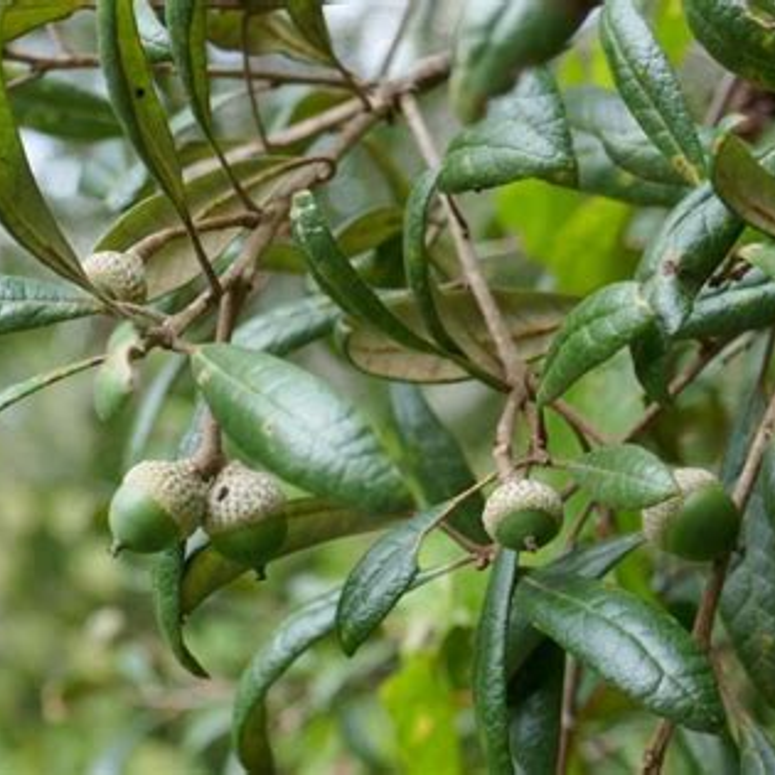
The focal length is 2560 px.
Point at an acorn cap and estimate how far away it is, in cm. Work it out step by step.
Pixel: (695, 517)
Endpoints: (650, 542), (729, 498)
Apparent span = √((729 - 650)² + (542 - 498)²) = 90 px
True span ≈ 1.5 cm
Distance = focal length × true span / apparent span = 2560 × 1.5 / 90 = 42.7 cm
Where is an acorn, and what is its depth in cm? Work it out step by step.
Pixel: (247, 515)
Endpoints: (237, 463), (259, 572)
Apparent span = √((259 - 237)² + (572 - 463)²) = 111 px
True span ≈ 1.9 cm
Distance = focal length × true span / apparent span = 2560 × 1.9 / 111 = 43.8 cm
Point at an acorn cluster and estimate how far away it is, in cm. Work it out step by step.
Pixel: (195, 505)
Endpoints: (111, 503), (284, 517)
Apparent span = √((284 - 111)² + (517 - 503)²) = 174 px
True span ≈ 2.9 cm
Distance = focal length × true span / apparent span = 2560 × 2.9 / 174 = 42.7 cm
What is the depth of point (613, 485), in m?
0.429
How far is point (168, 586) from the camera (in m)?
0.467
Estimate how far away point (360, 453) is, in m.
0.403
